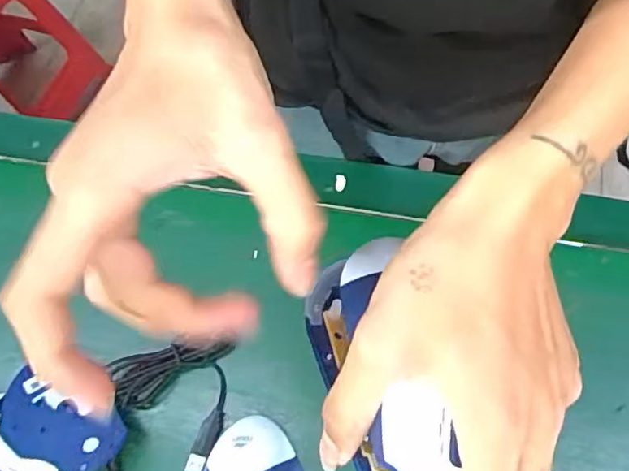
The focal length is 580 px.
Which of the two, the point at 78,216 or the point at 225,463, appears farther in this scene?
the point at 225,463

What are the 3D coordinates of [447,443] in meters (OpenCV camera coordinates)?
(0.050, 0.077, 0.218)

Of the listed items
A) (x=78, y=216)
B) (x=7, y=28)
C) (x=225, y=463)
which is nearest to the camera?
(x=78, y=216)

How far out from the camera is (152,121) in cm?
19.9

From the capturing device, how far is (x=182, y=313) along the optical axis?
9.03 inches

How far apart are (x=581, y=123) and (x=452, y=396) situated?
11.6 centimetres

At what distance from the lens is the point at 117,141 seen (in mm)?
196

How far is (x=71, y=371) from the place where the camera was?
0.641 feet

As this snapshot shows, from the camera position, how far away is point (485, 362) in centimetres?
20.1

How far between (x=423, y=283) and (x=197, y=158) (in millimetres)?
92

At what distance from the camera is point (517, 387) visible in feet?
0.662

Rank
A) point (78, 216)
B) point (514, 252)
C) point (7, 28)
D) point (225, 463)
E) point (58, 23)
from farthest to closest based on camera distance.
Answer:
point (7, 28)
point (58, 23)
point (225, 463)
point (514, 252)
point (78, 216)

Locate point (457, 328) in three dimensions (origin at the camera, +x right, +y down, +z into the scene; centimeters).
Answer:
(5.1, 3.3, 20.3)

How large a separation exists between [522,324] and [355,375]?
0.212ft

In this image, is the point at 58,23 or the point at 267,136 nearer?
the point at 267,136

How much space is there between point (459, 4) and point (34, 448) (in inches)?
16.72

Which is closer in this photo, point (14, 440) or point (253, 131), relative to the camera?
point (253, 131)

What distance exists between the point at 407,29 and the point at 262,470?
12.69 inches

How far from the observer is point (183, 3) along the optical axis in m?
0.219

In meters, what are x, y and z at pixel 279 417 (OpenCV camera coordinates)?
(-0.026, 0.147, 0.487)

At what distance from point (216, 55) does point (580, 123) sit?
0.143 meters

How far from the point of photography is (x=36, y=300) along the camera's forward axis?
0.190 metres

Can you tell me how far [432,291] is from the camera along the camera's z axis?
20.7 cm
